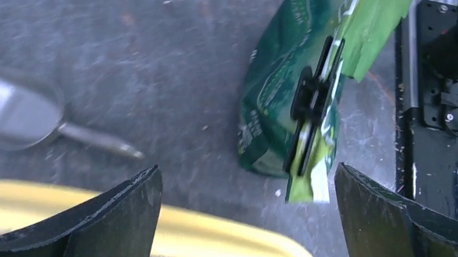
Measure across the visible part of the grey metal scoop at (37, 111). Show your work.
Physical span ≈ 8.3 cm
Edges: (24, 148), (48, 82)
Apparent span = √((48 − 24)² + (148 − 82)²) = 70 px
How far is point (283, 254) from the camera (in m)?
0.292
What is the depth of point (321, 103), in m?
0.217
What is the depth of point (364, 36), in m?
0.285
